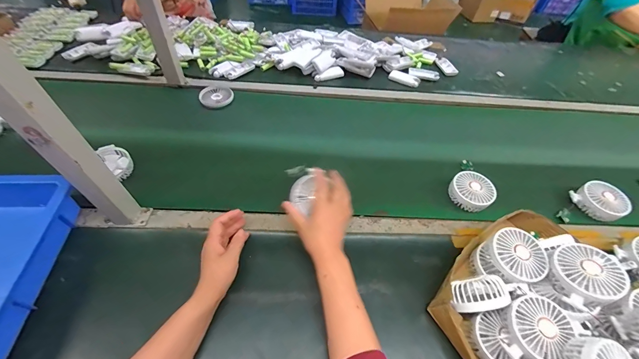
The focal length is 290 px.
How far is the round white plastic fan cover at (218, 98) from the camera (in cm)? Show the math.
Edges: (198, 96), (233, 98)
True size ≈ 9.7 cm
Size in pixels = √((233 − 198)² + (98 − 96)²) = 35 px
Distance from the camera = focal length × true size / size in pixels = 290 × 9.7 / 35 = 80.4 cm
